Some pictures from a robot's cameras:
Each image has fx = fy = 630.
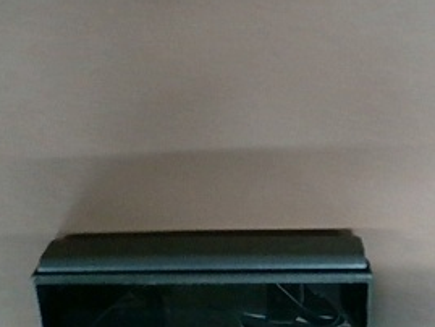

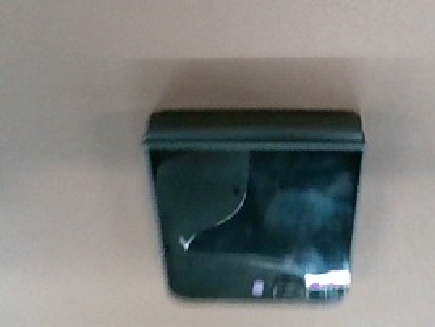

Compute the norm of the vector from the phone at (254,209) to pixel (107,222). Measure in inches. 2.5 inches
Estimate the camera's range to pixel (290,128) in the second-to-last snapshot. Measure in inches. 5.1 inches
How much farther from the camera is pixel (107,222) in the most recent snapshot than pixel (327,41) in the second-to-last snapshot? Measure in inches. 4.9 inches
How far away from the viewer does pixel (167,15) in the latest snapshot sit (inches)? 7.5 inches
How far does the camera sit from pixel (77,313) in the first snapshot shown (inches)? 5.3 inches
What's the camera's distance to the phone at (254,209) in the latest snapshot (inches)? 8.6 inches
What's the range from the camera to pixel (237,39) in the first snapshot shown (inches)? 4.8 inches
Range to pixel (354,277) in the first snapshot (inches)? 5.0 inches
